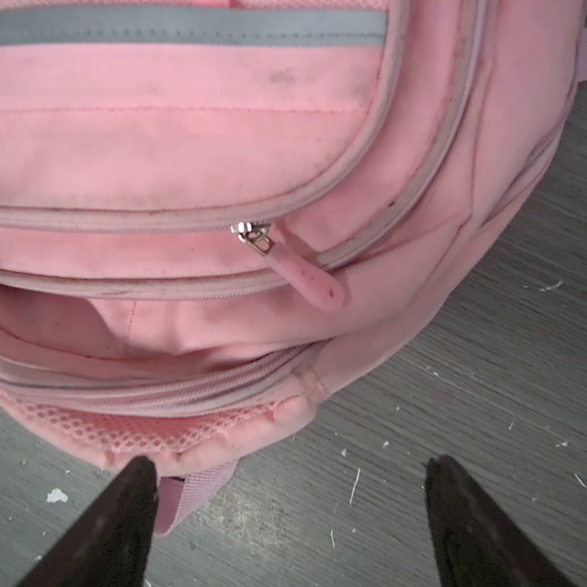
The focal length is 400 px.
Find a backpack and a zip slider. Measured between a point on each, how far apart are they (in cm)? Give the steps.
Backpack: at (227, 105), depth: about 11.0 cm
Zip slider: at (310, 280), depth: about 12.1 cm
Offset across the image: about 5.1 cm
Depth offset = 12.1 - 11.0 = 1.1 cm
Straight-line distance = sqrt(offset across the image^2 + depth offset^2) = sqrt(5.1^2 + 1.1^2) = 5.2 cm
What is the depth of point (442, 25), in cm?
11.7
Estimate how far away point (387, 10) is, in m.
0.105
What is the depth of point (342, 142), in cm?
11.3
